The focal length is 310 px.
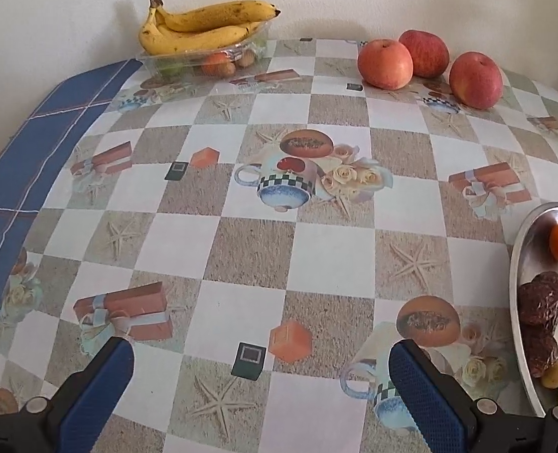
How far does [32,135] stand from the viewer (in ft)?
1.309

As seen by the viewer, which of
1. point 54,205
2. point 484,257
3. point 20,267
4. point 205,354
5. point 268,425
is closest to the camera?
point 268,425

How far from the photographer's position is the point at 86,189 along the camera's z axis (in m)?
0.294

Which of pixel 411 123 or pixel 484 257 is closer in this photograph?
pixel 484 257

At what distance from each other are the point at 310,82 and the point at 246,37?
106mm

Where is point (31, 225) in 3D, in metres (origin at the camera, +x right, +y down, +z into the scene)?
(-0.290, -0.008, 0.277)

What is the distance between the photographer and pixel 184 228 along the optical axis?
25.3 cm

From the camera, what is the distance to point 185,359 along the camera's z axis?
0.192 meters

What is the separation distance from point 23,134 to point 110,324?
0.476 metres

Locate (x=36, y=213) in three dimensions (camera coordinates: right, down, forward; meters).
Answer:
(-0.289, -0.022, 0.287)

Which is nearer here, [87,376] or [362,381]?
[87,376]

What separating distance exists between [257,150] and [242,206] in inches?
2.61

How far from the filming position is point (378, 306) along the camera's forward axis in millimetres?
203

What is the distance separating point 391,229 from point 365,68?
0.212 meters

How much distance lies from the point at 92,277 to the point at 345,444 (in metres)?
0.241

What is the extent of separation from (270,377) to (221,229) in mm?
123

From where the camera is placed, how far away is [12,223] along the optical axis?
285 mm

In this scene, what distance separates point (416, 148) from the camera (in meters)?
0.276

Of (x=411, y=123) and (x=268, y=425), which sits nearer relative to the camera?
(x=268, y=425)

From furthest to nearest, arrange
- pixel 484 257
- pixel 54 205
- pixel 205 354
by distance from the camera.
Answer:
1. pixel 54 205
2. pixel 484 257
3. pixel 205 354

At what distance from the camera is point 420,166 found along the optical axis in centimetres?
26.6

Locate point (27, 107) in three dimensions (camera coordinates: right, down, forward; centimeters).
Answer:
(-65.1, -33.2, 56.6)

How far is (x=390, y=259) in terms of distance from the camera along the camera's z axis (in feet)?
0.729
